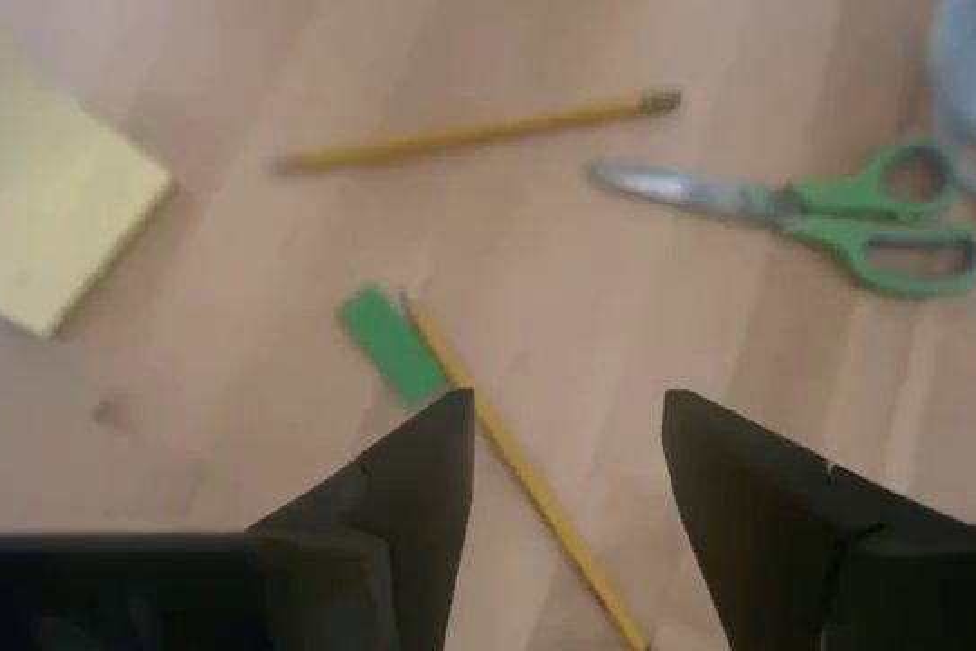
(1) Held up as a printed transparency and seen from its reverse side, which side of the green-handled scissors would the green eraser be on, left or right?
Solution: right
(2) Pick the item nearer the photo's left edge: the green-handled scissors or the green eraser?
Solution: the green eraser
